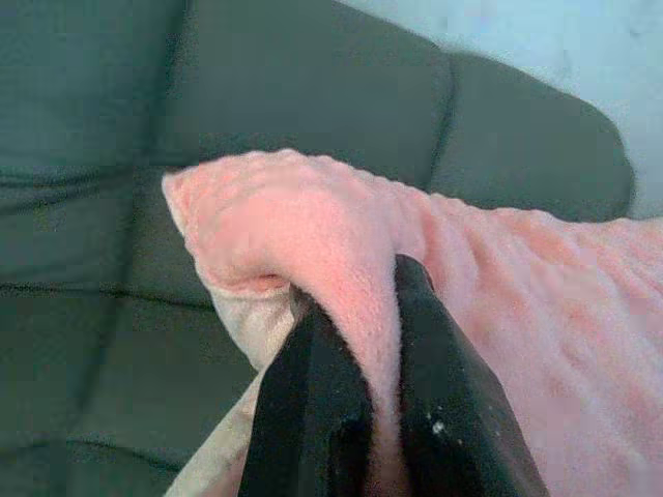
1. So which is further, the point at x=602, y=174 or the point at x=180, y=59?
The point at x=602, y=174.
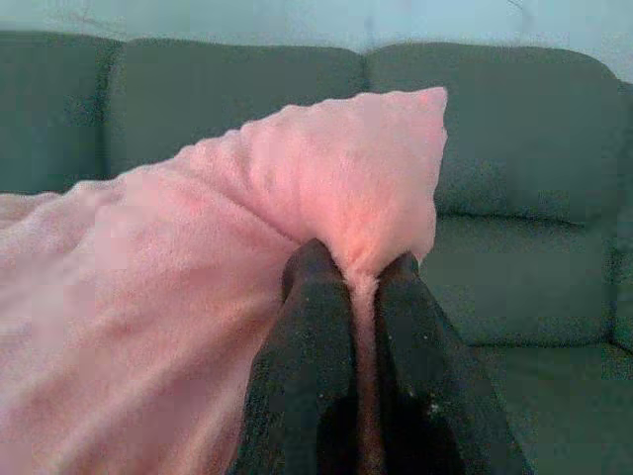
2. So which is further, the point at x=292, y=334 or the point at x=27, y=267?
The point at x=27, y=267.
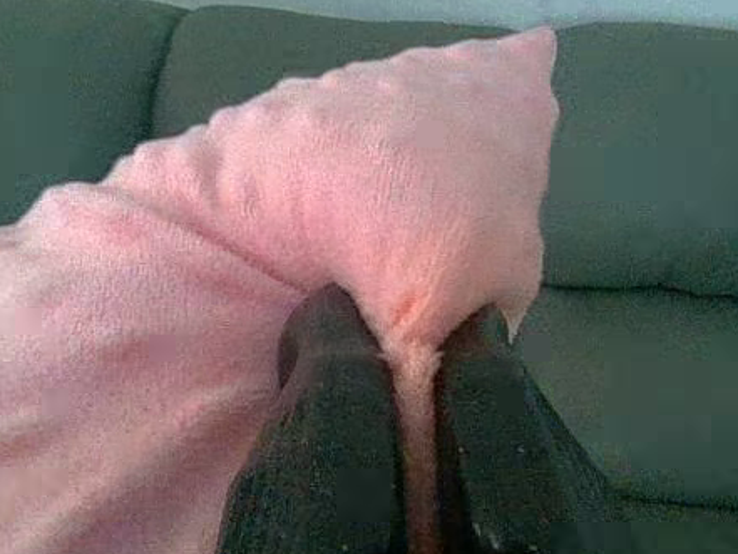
3. So which is further, the point at x=449, y=377 or the point at x=400, y=87?
The point at x=400, y=87.
